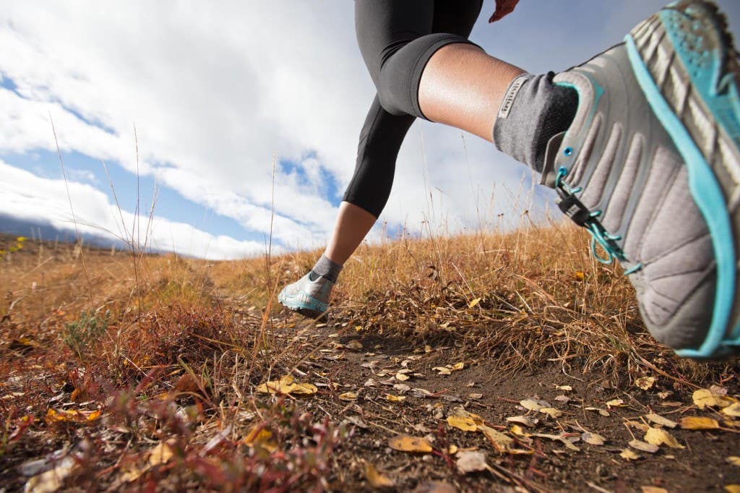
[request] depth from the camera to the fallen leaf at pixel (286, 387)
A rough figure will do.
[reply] 492 millimetres
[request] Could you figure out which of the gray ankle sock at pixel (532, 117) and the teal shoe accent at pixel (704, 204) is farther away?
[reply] the gray ankle sock
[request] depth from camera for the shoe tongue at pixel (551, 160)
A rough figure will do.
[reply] 390 millimetres
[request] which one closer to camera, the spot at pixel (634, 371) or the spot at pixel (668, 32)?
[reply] the spot at pixel (668, 32)
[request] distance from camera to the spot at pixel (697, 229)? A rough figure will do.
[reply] 319 millimetres
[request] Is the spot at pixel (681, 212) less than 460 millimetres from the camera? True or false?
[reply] true
